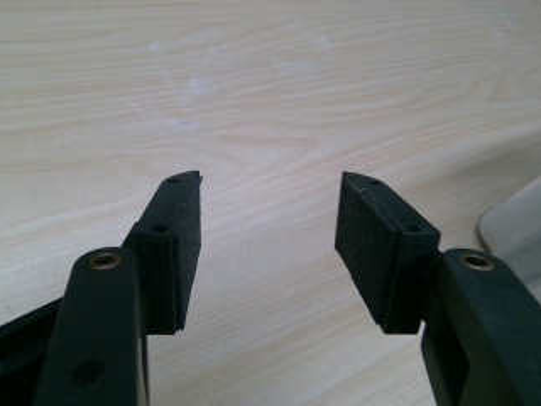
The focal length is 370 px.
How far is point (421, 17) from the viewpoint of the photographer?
404 mm

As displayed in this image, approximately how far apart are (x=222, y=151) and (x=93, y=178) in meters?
0.075

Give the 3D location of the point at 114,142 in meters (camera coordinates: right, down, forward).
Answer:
(-0.089, -0.034, 0.201)

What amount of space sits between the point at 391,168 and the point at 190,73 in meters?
0.153

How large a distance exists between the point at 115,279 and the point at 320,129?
8.35 inches

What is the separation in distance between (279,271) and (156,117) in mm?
119

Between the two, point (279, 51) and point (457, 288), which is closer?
point (457, 288)

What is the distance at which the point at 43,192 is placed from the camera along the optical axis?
173mm

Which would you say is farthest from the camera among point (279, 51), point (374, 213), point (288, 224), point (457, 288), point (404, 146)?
point (279, 51)

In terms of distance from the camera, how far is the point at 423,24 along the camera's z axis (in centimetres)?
39.7

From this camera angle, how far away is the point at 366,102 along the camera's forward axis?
0.952 feet

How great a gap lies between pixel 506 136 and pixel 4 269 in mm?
368

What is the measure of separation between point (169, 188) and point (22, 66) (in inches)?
7.38

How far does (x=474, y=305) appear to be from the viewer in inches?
2.51

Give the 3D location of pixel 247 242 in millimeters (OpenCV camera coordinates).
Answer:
(-12, 21, 192)

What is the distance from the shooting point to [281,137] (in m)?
0.241

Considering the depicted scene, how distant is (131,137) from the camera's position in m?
0.206

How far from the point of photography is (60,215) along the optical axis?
170mm

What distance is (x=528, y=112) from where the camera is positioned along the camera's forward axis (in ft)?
1.166

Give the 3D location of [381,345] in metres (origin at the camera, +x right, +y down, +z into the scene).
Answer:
(0.054, 0.070, 0.183)

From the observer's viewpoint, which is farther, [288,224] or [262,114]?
[262,114]

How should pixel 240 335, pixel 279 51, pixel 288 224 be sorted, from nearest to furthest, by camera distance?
pixel 240 335, pixel 288 224, pixel 279 51

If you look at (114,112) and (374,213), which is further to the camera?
(114,112)
